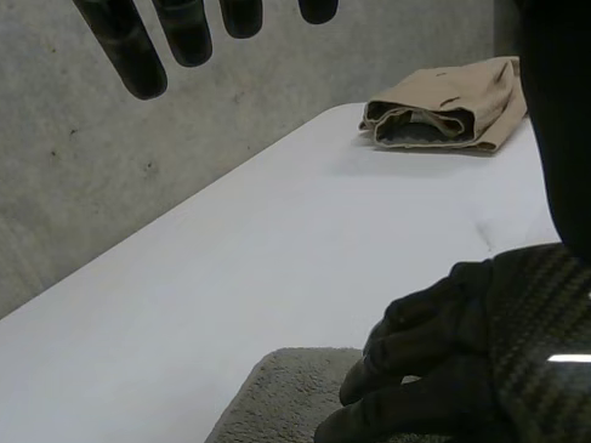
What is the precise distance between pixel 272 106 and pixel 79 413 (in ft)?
2.09

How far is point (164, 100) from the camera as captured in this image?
2.446 feet

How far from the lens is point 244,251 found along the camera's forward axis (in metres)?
0.55

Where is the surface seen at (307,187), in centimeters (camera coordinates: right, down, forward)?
(1.7, -4.7, 65.8)

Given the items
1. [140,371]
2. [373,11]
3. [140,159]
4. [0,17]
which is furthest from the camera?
[373,11]

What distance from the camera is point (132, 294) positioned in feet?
1.82

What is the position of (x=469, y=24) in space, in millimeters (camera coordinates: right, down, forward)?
(542, -616, 1426)

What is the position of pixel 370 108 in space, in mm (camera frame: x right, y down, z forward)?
(106, -159, 659)

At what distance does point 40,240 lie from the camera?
0.65m

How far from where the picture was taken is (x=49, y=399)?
1.428ft

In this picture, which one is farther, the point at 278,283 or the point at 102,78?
the point at 102,78

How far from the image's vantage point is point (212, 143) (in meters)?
0.82

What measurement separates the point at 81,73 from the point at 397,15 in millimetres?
798

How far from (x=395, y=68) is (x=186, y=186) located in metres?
0.66

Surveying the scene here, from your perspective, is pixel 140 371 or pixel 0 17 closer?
pixel 140 371

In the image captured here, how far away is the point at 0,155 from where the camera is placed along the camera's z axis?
0.60 meters

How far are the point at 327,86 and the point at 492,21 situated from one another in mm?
902

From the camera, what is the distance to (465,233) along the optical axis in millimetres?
438

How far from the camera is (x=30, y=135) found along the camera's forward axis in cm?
62.5

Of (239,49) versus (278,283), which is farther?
(239,49)

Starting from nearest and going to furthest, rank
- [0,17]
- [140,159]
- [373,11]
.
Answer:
[0,17] → [140,159] → [373,11]

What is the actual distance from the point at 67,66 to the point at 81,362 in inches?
15.54

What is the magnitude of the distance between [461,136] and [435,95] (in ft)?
0.23
